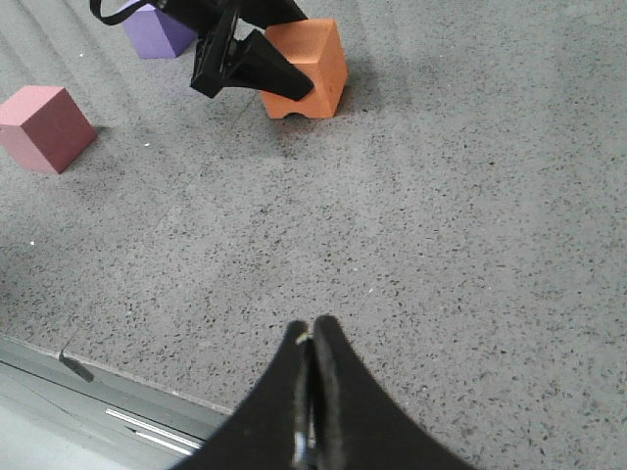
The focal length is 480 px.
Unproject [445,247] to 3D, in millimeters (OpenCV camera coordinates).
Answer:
(85, 15, 303)

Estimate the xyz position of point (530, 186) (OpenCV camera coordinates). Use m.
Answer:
(0.145, -0.024, 0.319)

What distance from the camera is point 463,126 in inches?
14.79

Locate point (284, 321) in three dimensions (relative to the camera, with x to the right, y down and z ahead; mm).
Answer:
(-16, 60, 296)

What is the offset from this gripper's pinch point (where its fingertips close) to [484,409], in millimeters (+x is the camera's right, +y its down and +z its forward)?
(81, 58, 118)

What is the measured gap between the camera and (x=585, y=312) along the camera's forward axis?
0.834 feet

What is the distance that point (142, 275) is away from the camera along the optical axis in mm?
353

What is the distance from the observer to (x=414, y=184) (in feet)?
1.136

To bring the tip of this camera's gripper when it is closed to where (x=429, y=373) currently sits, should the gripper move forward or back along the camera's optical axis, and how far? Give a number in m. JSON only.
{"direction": "forward", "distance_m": 0.136}

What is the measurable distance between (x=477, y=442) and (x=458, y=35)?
1.230ft

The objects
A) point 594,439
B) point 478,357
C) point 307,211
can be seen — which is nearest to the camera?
point 594,439

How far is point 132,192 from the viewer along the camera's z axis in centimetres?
42.4

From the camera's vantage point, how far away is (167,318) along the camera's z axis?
12.61 inches

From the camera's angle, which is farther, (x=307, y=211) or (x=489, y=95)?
(x=489, y=95)

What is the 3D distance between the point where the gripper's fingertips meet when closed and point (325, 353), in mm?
24

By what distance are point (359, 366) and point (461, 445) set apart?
0.552 feet

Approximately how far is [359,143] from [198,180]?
0.459 ft

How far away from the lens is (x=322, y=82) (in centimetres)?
40.0

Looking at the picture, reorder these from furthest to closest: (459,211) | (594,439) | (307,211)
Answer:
(307,211) → (459,211) → (594,439)

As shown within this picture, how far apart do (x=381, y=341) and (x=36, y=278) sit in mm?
276

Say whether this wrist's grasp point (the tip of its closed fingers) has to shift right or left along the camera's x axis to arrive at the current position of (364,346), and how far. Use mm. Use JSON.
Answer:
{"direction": "right", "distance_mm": 28}

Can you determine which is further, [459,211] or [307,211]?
[307,211]

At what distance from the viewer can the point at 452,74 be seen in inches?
16.75

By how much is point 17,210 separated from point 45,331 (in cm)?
16.5

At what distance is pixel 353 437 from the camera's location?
0.067 metres

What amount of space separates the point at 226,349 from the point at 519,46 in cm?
35.6

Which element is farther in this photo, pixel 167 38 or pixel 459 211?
pixel 167 38
